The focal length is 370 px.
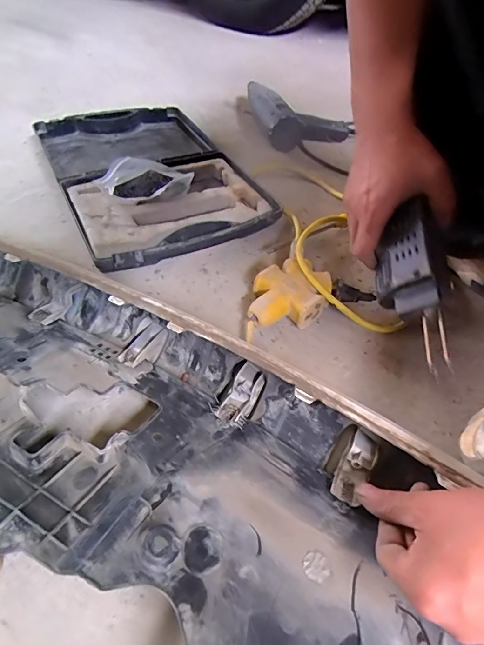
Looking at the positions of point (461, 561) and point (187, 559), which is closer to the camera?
point (461, 561)

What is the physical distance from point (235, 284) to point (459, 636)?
0.392 m

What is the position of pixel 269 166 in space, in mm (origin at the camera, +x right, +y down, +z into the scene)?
(53, -305, 718)

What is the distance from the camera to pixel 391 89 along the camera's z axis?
335 mm

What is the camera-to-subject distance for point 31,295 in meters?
0.432

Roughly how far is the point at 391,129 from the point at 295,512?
0.345 metres

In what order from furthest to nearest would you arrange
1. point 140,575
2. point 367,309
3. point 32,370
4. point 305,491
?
point 367,309, point 32,370, point 305,491, point 140,575

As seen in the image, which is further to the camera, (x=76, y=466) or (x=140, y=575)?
(x=76, y=466)

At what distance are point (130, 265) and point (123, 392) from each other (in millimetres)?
187

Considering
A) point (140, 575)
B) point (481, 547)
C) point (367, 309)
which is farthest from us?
point (367, 309)

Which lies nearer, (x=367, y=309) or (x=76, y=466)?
(x=76, y=466)

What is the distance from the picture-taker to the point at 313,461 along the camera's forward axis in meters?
0.326

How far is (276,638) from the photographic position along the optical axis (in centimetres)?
21.6

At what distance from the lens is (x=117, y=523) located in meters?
0.252

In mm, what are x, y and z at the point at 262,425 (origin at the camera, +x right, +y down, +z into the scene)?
(19, 98, 350)

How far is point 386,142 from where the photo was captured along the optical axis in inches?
13.53

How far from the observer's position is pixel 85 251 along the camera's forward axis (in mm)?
548

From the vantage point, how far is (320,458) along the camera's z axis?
1.078ft

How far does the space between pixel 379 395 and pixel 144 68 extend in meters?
1.521

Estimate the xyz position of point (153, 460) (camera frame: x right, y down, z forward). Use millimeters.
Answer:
(-70, 110, 293)

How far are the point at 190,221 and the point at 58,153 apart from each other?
0.312m

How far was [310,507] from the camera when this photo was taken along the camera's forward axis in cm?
29.0

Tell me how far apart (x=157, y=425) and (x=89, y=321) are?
0.552 feet
